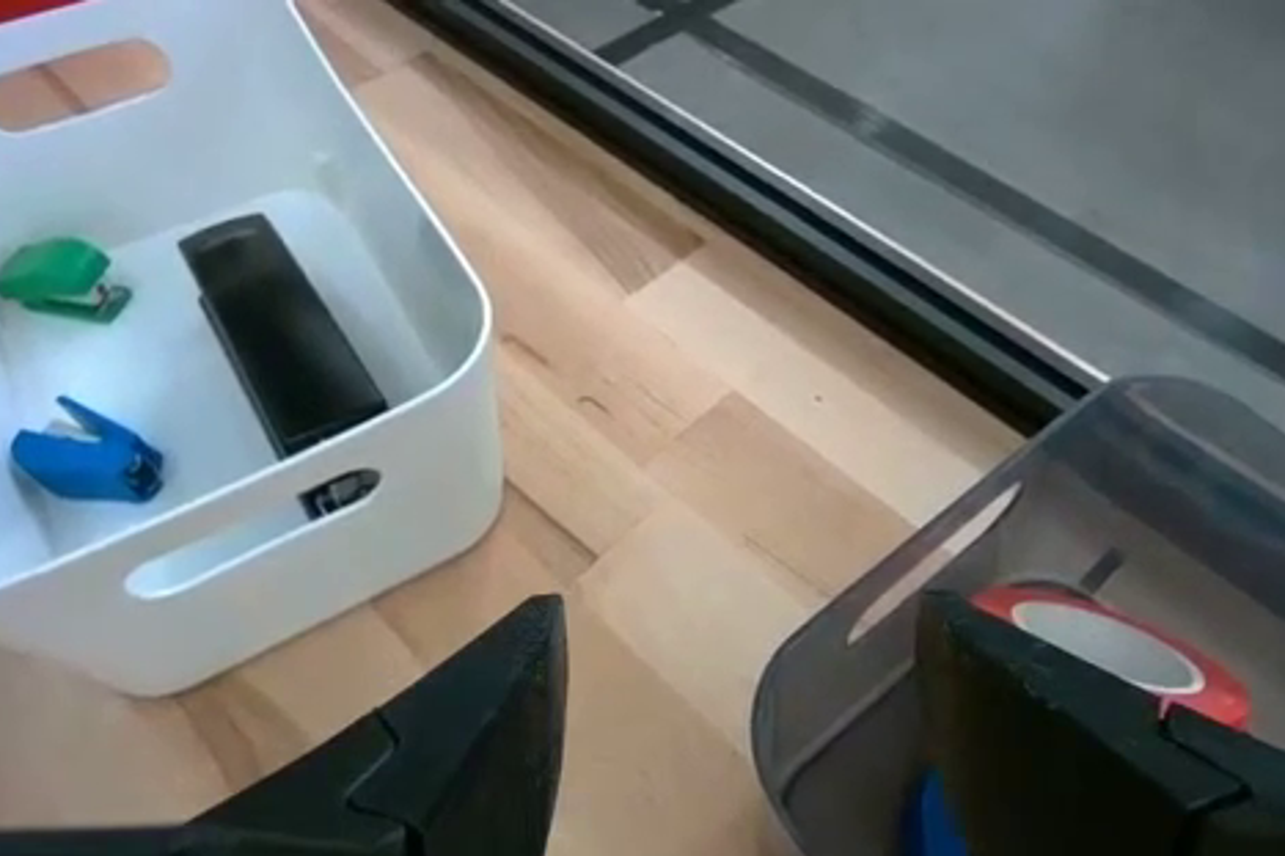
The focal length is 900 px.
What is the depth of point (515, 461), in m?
0.282
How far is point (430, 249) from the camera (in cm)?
24.2
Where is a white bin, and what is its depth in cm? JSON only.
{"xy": [158, 620], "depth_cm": 20.4}
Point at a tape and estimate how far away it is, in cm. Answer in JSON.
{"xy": [1104, 637], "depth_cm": 20.9}
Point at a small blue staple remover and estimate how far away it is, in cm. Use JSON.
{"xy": [94, 466], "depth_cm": 25.7}
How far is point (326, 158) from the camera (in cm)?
32.6
